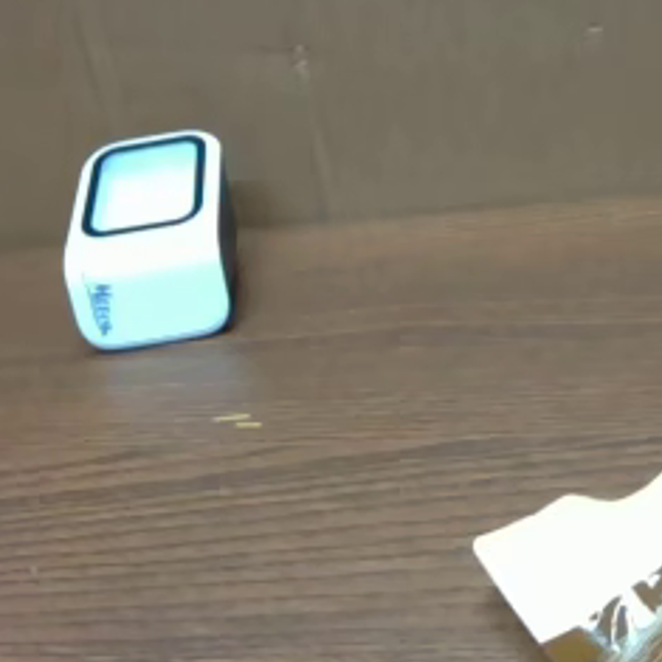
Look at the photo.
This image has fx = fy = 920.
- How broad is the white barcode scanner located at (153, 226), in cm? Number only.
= 9.7
